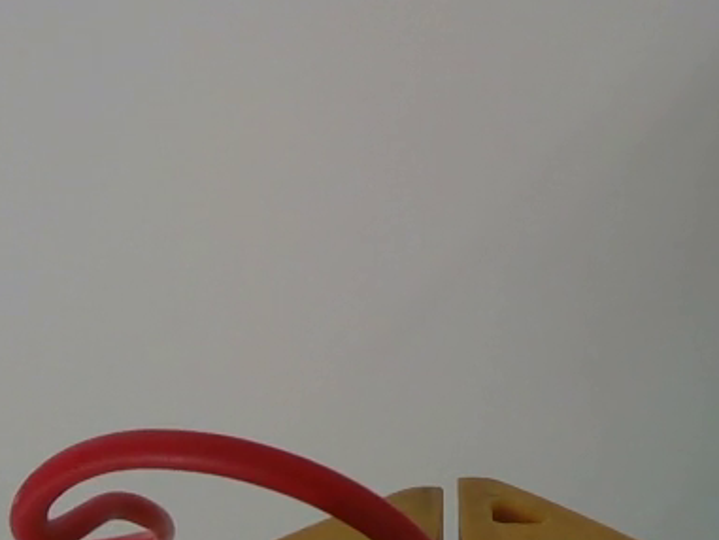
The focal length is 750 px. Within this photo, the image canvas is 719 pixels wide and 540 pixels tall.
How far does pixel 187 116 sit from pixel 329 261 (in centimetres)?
11.4

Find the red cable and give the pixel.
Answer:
(225, 454)

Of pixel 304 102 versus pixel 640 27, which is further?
pixel 304 102

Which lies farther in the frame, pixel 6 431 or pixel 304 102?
pixel 6 431

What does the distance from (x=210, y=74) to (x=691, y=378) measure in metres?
0.35

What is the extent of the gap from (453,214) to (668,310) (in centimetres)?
14.8

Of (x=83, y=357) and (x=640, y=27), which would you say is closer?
(x=640, y=27)

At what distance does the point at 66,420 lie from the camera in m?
0.53

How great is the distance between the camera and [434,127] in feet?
1.32

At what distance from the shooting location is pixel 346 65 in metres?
0.39

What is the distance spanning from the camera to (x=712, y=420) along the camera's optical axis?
0.48 m

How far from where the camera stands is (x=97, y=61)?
0.41m

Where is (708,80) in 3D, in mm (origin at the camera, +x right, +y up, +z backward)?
(185, 101, -373)

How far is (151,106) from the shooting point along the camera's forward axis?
0.42 m

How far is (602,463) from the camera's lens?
504 mm

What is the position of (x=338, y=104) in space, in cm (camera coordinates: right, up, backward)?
(-1.0, 8.9, -40.2)

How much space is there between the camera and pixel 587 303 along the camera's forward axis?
0.44 m

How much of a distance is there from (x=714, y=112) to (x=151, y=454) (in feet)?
1.27
